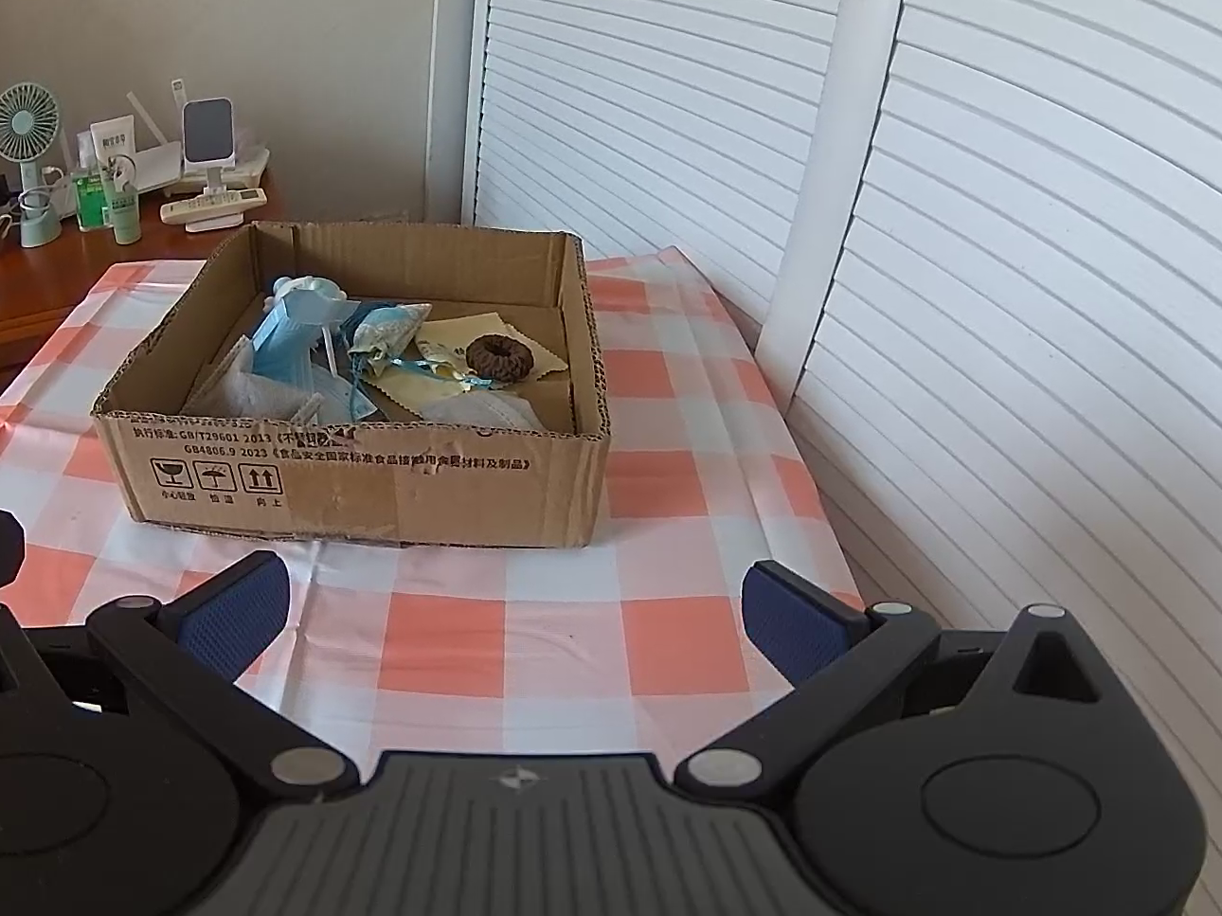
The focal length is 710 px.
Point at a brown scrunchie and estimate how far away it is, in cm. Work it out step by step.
Position in the image: (502, 356)
Edge pixels: (468, 345), (530, 373)
Size in the image = √((530 - 468)² + (373 - 345)²) = 68 px
True size ≈ 4.4 cm
Depth = focal length × true size / size in the image = 710 × 4.4 / 68 = 45.9 cm
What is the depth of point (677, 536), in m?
0.370
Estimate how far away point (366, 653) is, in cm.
30.2
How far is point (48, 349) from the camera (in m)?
0.477
